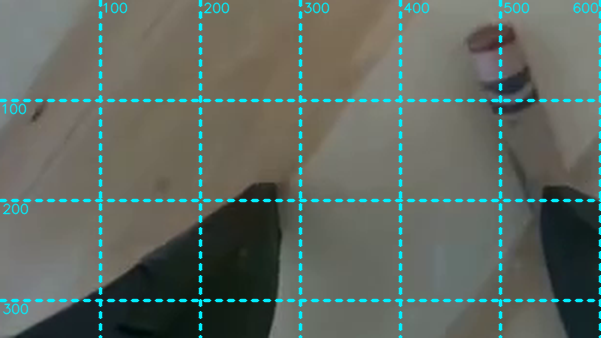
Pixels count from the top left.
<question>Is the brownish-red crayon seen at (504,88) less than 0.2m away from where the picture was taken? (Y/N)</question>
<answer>Y</answer>
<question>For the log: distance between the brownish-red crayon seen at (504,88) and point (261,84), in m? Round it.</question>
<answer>0.04m</answer>
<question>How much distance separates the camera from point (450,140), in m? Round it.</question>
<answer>0.11m</answer>
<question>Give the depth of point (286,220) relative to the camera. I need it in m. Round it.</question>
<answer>0.11m</answer>
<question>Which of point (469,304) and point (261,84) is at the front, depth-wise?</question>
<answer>Point (261,84)</answer>
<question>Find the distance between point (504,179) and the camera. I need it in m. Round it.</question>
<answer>0.12m</answer>
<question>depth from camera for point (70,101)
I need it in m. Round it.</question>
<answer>0.10m</answer>
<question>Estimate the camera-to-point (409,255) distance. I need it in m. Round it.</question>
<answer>0.12m</answer>
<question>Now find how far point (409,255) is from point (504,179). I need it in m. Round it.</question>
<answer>0.02m</answer>
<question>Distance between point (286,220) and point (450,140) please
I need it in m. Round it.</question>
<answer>0.03m</answer>
